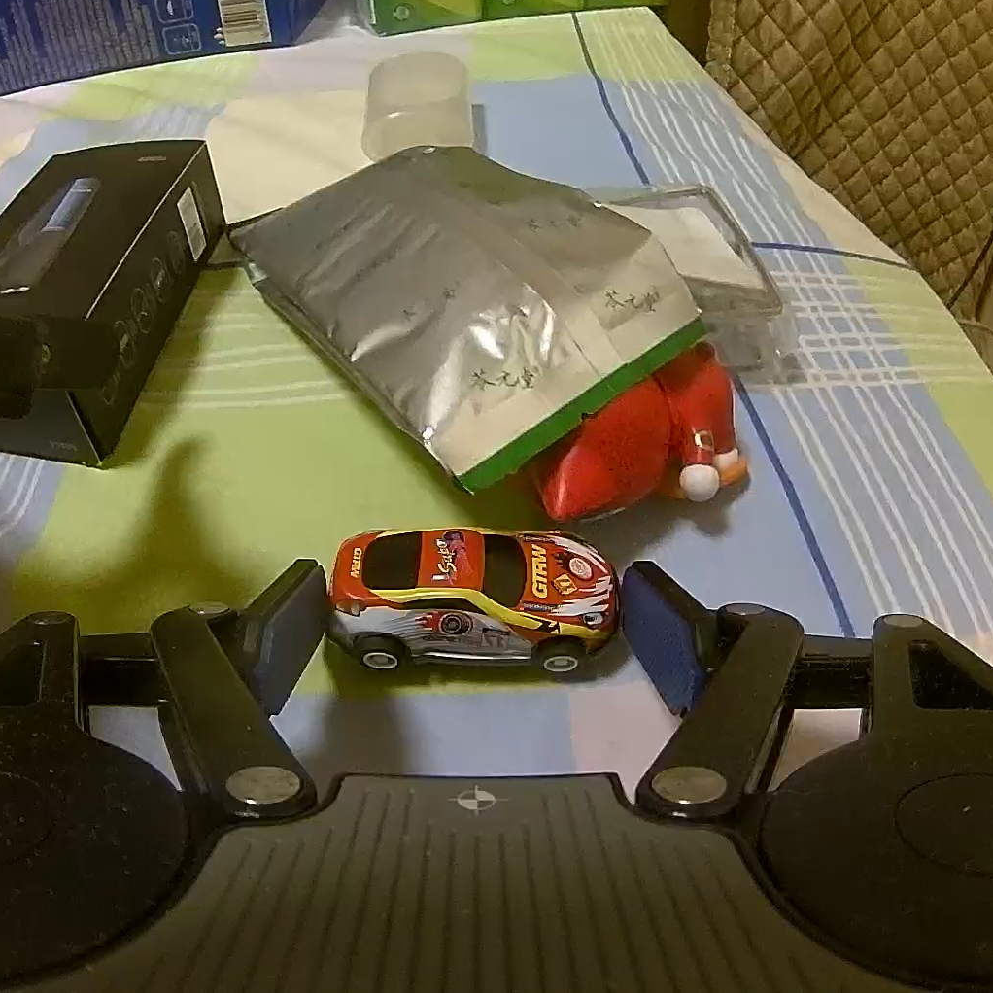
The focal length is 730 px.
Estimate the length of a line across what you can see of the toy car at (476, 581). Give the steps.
True span ≈ 2.8 cm
Opposite edges: (473, 666), (478, 529)
Span in the image = √((478 - 473)² + (666 - 529)²) = 137 px
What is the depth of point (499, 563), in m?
0.136
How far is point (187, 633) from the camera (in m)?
0.087
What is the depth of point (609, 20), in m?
0.479
